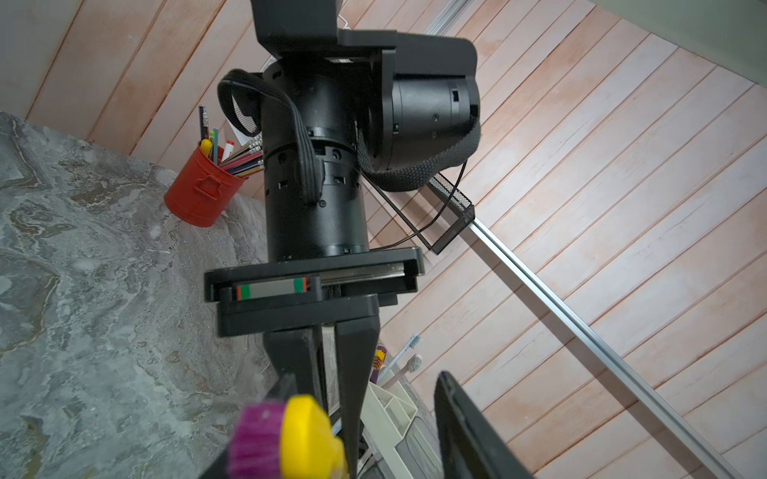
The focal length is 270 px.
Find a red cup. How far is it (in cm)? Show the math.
Pixel: (203, 188)
Opposite edges: (183, 220), (218, 167)
Span in pixels = sqrt((218 - 183)^2 + (220 - 167)^2) = 64 px
Actual span ≈ 11.2 cm
Depth = focal length * actual span / span in pixels = 270 * 11.2 / 64 = 47.2 cm
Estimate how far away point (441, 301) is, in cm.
72.3
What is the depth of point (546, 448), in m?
0.571
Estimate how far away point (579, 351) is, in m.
0.580
